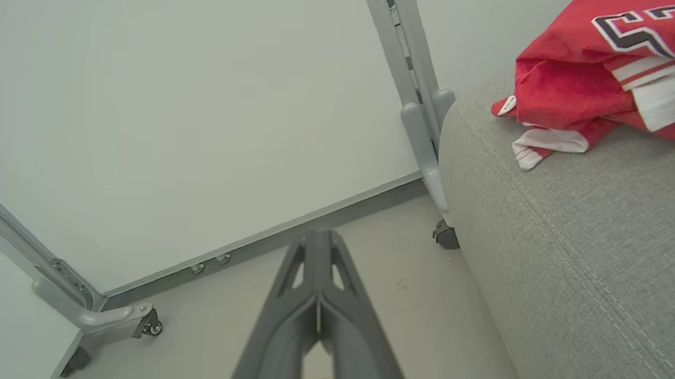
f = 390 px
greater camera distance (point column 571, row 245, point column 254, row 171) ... point column 254, row 171
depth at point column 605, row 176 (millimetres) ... 285
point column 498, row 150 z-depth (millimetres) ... 387
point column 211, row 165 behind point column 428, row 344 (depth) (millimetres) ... 225
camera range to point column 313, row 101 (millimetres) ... 784
